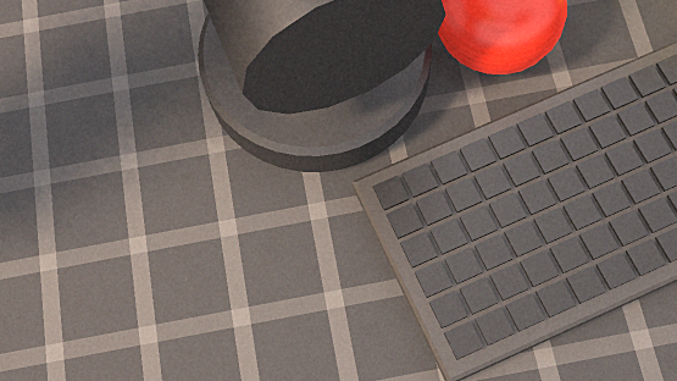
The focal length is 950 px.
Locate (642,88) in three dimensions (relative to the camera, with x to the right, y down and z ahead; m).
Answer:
(0.183, -0.061, 0.574)

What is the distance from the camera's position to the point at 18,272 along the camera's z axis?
571 millimetres

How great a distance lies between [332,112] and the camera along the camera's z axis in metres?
0.558

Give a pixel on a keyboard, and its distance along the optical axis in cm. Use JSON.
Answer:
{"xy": [619, 185], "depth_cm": 55.4}

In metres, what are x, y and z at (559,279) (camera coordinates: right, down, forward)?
(0.125, 0.050, 0.541)

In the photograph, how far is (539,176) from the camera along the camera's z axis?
1.839 ft

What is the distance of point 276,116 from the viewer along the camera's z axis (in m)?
0.559

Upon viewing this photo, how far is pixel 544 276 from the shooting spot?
0.538 meters

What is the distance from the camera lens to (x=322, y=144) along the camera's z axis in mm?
552

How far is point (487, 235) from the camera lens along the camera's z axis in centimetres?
55.1

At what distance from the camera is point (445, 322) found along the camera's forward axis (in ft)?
1.746
